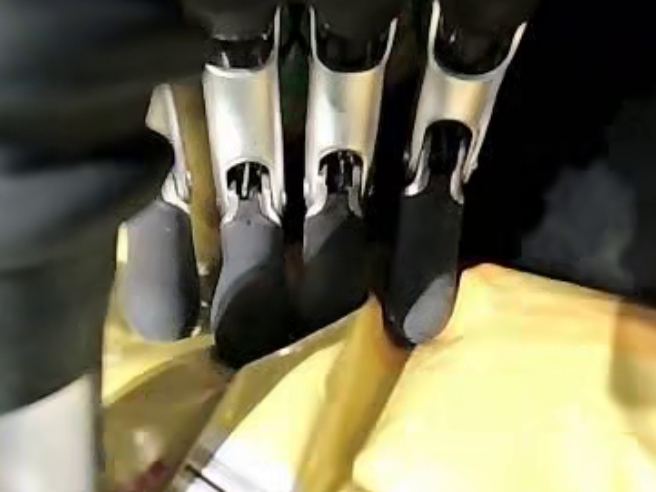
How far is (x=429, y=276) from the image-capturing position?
12.4 centimetres

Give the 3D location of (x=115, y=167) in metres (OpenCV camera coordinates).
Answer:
(-0.021, -0.008, 0.055)

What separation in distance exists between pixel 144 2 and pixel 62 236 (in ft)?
0.07

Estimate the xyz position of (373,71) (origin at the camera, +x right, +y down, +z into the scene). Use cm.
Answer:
(0.8, -3.3, 11.8)

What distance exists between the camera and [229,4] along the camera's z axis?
2.87 inches

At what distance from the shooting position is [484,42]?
0.11m

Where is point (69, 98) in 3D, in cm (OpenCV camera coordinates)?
(-2.2, -1.2, 4.8)

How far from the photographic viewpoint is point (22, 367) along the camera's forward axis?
0.185 feet

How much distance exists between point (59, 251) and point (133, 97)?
0.02 meters

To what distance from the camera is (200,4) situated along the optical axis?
71mm

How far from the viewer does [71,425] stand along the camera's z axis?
6.4cm

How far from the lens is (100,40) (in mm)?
48

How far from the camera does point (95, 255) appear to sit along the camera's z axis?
0.193 ft

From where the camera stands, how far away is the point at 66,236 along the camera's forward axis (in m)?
0.05
